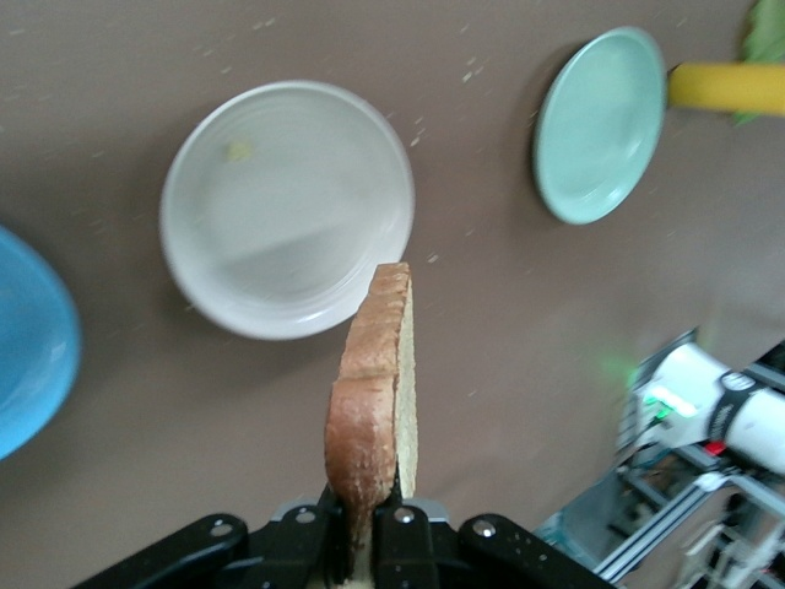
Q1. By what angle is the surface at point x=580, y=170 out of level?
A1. Around 4°.

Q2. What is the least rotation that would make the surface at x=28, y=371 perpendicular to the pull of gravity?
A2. Around 21°.

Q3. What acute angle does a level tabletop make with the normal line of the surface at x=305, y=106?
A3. Around 68°.

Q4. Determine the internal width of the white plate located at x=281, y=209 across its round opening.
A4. Around 187 mm.

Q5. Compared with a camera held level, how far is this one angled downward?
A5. Around 50°.

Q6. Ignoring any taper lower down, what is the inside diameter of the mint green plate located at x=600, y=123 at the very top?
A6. Around 180 mm.

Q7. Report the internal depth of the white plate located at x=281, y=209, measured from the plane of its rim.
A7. Around 17 mm.

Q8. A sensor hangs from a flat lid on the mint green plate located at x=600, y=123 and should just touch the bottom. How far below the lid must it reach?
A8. Around 21 mm.

